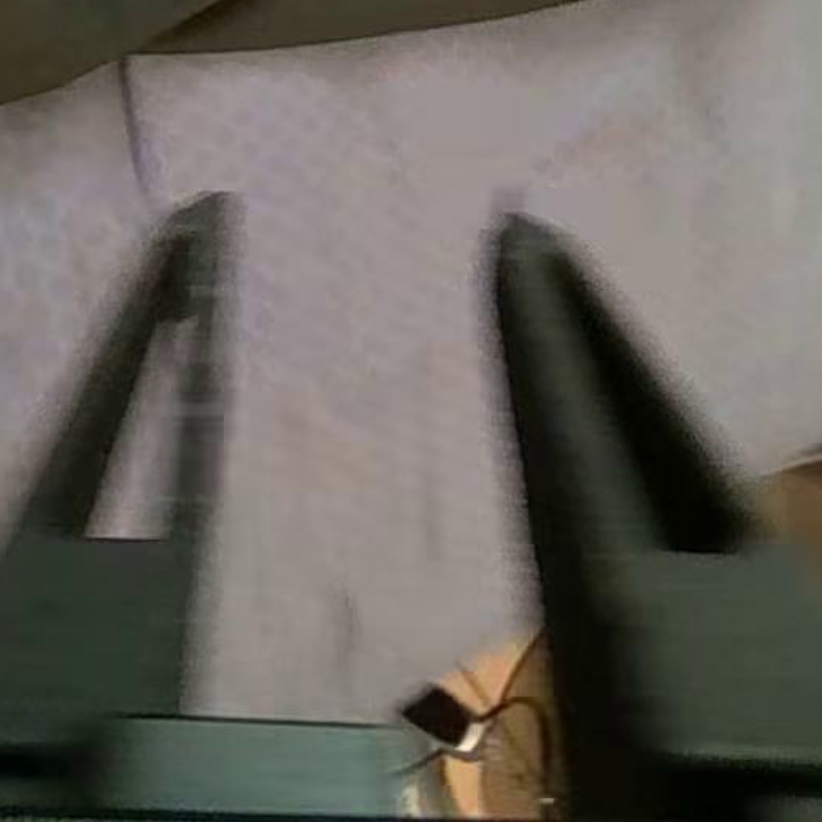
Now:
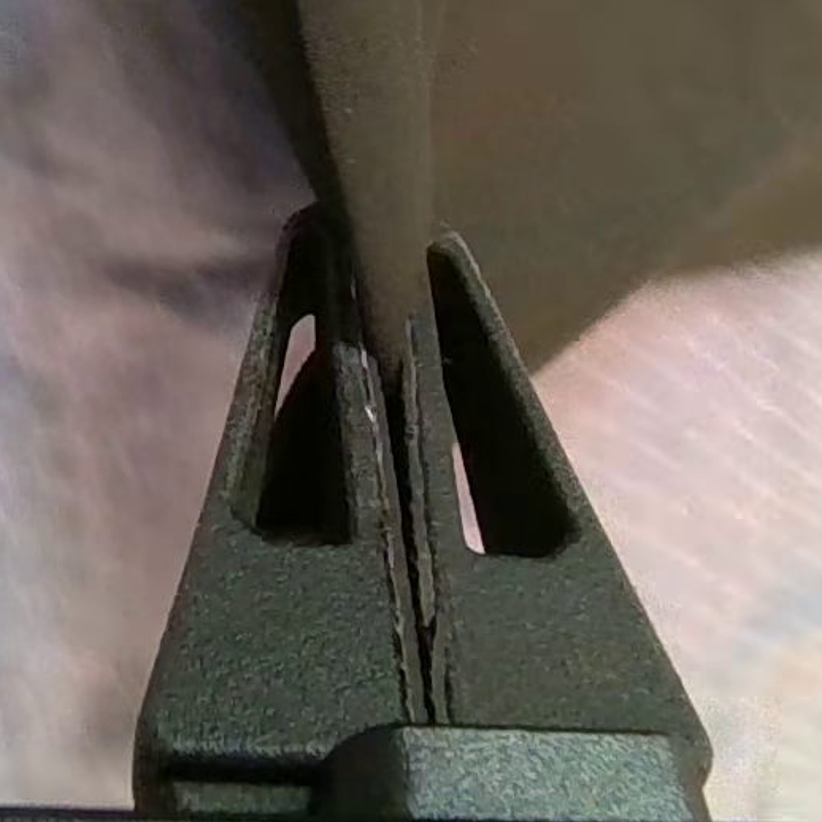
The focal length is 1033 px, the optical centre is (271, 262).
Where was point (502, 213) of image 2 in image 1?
out of view
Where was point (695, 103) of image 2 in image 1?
out of view
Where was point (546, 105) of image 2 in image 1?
out of view
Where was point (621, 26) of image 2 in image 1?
out of view
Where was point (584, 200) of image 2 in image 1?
out of view
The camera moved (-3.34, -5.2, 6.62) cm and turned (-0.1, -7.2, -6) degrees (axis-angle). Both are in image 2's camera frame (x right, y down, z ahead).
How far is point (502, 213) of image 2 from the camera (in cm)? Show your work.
Same point in image 1: out of view, so can't triangulate
Depth ≈ 15.1 cm
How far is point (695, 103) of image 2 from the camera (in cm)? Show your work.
Same point in image 1: out of view, so can't triangulate
Depth ≈ 16.2 cm
